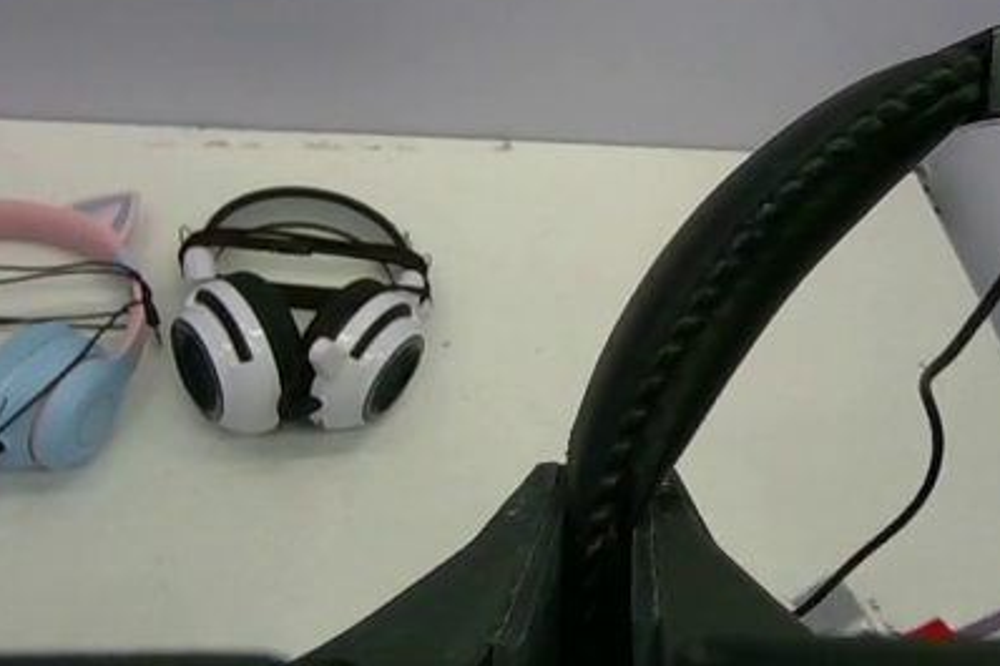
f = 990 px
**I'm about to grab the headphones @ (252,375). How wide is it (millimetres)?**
Roughly 141 mm.

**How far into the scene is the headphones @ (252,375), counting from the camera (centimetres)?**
It's about 56.6 cm away.

